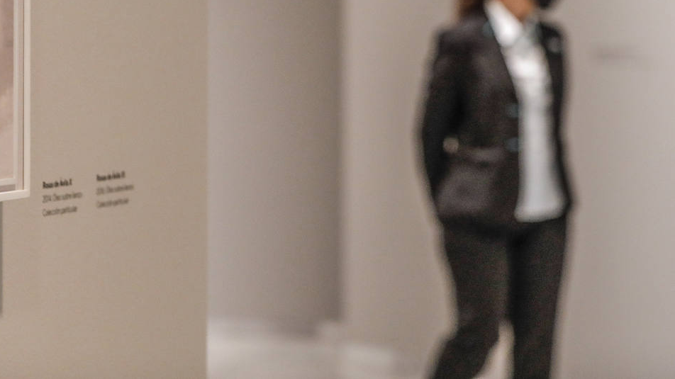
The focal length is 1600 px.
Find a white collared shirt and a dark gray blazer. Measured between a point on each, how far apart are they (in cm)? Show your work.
White collared shirt: pixel (530, 113), depth ≈ 458.9 cm
Dark gray blazer: pixel (481, 124), depth ≈ 456.9 cm
Difference in the image plane ≈ 14.7 cm
Depth difference = 458.9 − 456.9 = 2.0 cm
Total distance = √(difference in the image plane² + depth difference²) = √(14.7² + 2.0²) = 14.8 cm
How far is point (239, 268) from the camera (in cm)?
602.2
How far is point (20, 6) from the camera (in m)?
2.60
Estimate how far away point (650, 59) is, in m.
5.13
